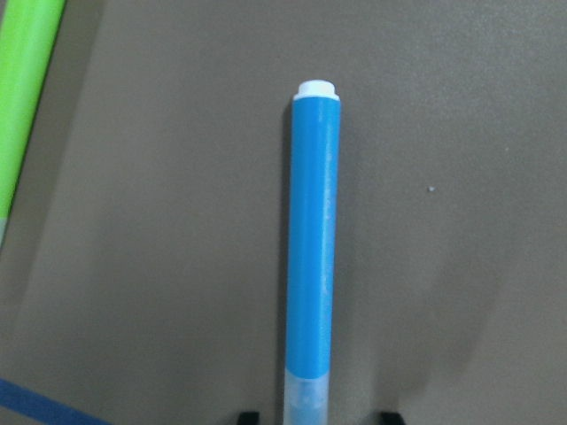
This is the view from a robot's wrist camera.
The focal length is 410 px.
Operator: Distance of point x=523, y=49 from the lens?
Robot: Around 5.5 in.
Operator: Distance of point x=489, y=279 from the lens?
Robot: Around 5.7 in.
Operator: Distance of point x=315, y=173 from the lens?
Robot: Around 5.2 in.
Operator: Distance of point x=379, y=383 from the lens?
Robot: Around 5.9 in.
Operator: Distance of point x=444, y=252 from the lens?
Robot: Around 5.7 in.
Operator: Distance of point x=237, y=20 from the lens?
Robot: Around 5.6 in.
